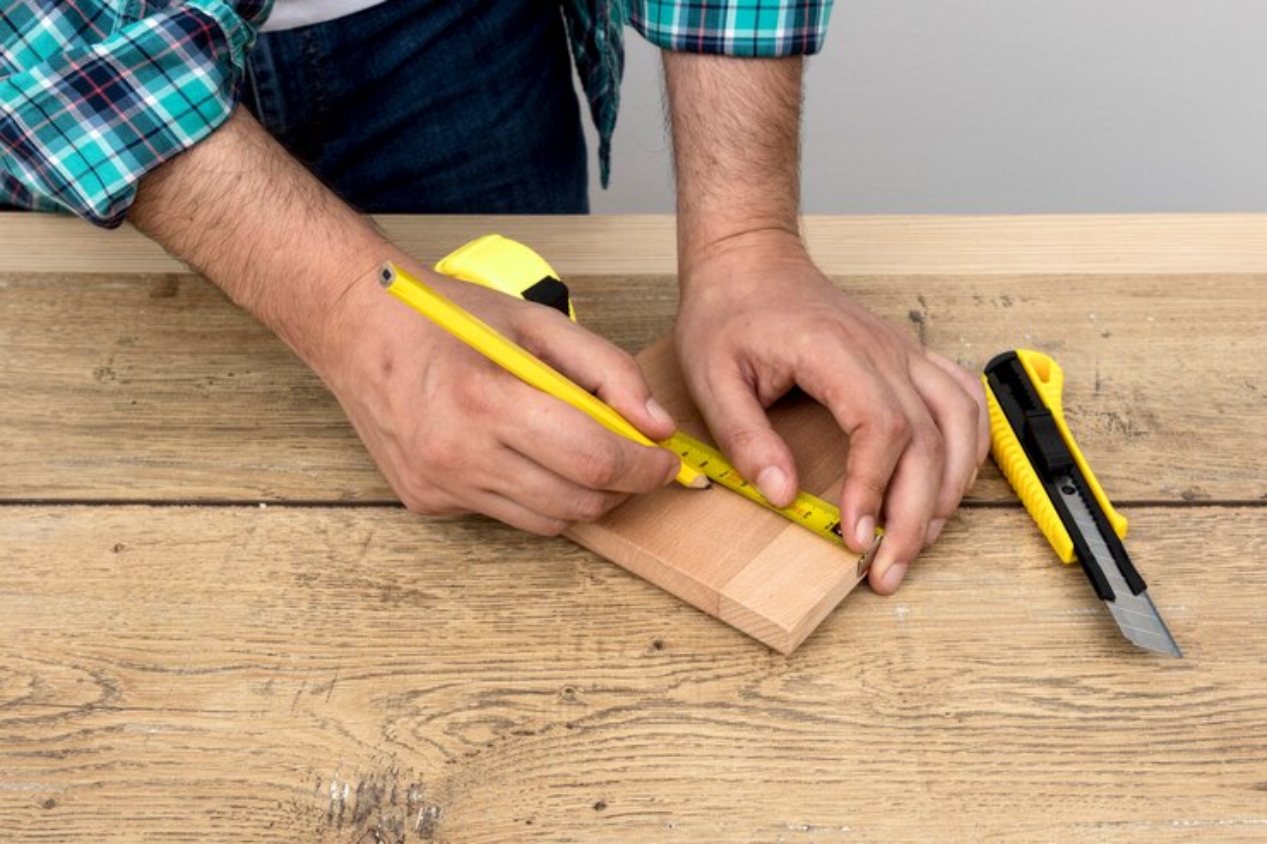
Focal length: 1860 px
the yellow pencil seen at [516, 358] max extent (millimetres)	167
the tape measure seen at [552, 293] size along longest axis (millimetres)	246
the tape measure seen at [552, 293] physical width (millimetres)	75
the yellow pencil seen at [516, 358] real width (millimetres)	11
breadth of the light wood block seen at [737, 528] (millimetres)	104
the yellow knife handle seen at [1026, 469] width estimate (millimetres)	38
